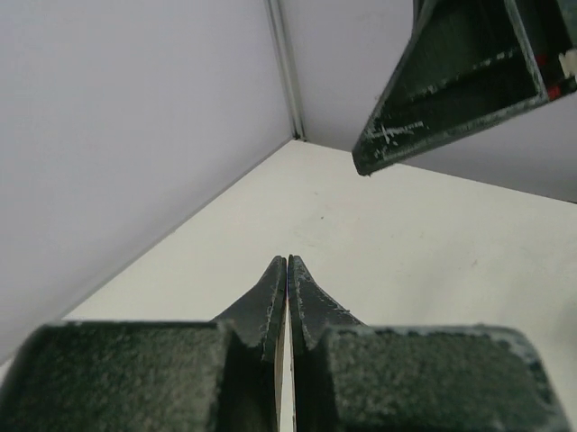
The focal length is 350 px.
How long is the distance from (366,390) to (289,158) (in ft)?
2.811

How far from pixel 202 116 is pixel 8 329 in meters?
0.521

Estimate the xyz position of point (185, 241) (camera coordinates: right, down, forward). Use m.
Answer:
(-0.208, 0.044, 0.711)

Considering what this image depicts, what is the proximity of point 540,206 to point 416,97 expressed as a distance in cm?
56.9

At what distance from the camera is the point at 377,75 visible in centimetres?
73.8

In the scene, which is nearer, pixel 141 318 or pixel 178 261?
pixel 141 318

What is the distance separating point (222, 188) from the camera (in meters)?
0.834

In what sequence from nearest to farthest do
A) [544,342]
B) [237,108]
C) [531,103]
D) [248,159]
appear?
[531,103] < [544,342] < [237,108] < [248,159]

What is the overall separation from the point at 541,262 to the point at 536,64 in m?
0.477

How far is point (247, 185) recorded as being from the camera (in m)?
0.818

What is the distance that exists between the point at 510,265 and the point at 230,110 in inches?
24.58

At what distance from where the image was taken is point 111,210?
65.9 cm

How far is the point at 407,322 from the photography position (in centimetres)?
48.4

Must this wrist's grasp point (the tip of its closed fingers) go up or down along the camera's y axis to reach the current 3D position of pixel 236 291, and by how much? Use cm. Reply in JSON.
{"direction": "down", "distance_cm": 10.1}

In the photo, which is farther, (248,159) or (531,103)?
(248,159)

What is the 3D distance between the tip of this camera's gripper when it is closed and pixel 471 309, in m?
0.427

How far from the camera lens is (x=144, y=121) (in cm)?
65.7

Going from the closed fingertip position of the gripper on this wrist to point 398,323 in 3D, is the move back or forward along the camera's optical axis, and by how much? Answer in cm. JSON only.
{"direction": "forward", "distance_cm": 33.6}

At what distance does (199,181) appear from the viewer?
0.793m

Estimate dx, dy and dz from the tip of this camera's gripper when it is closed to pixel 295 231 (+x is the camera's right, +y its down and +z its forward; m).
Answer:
(0.012, 0.005, 0.519)

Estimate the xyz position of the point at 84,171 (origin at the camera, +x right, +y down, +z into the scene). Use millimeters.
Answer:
(-353, -83, 604)

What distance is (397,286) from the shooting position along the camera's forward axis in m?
0.531

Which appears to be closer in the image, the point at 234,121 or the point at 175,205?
the point at 175,205

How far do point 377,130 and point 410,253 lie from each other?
450mm

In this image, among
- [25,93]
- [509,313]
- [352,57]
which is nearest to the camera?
[509,313]

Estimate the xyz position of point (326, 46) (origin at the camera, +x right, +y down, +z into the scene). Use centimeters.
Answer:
(8.4, -38.2, 77.5)

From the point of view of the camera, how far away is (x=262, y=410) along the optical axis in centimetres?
6.2
